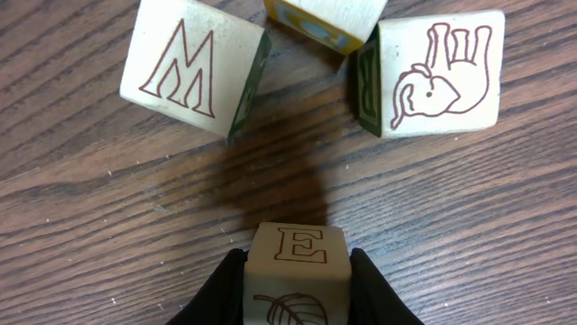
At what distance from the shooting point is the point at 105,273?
123mm

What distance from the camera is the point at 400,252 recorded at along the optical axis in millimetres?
119

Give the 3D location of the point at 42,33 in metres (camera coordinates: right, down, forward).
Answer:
(-0.085, -0.044, 0.100)

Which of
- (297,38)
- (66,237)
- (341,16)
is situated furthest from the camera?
(66,237)

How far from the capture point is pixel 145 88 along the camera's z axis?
0.245 ft

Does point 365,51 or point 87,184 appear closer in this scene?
point 365,51

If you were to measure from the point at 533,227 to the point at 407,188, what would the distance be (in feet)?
0.18

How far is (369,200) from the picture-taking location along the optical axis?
0.372 feet

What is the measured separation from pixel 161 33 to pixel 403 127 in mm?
65

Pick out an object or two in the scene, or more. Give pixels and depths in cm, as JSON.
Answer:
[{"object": "yellow-edged block", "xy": [325, 18], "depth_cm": 7.0}, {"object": "elephant cube", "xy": [436, 77], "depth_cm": 7.3}]

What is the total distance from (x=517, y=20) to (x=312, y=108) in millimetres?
74

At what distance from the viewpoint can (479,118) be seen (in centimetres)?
7.5

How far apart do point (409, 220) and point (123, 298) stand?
125 millimetres

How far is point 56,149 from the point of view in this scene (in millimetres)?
110

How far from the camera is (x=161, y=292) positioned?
0.410ft

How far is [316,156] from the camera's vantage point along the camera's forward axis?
0.11m

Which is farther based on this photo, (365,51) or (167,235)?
(167,235)

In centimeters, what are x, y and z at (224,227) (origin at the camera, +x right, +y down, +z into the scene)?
(-2.6, 2.6, 11.7)
